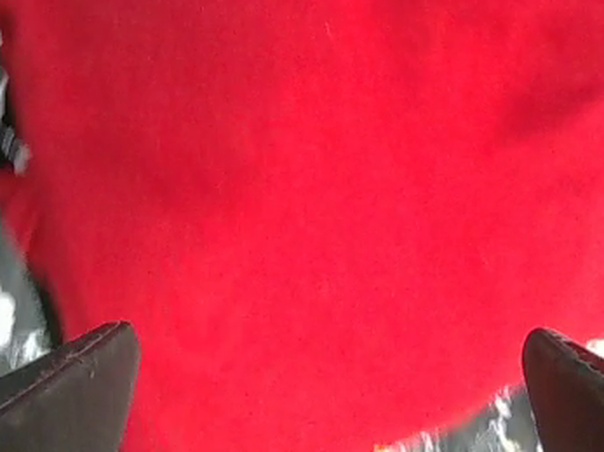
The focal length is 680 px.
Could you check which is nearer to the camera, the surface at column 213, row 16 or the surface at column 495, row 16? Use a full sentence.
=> In the depth comparison of the surface at column 213, row 16 and the surface at column 495, row 16, the closer one is the surface at column 213, row 16.
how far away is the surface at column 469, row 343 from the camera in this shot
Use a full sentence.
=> The z-distance from the camera to the surface at column 469, row 343 is 11.6 inches.
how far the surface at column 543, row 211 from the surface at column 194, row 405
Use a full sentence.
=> Going straight from the surface at column 543, row 211 to the surface at column 194, row 405 covers 6.6 inches.
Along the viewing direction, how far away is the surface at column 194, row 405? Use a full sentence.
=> The estimated depth of the surface at column 194, row 405 from the camera is 9.5 inches.
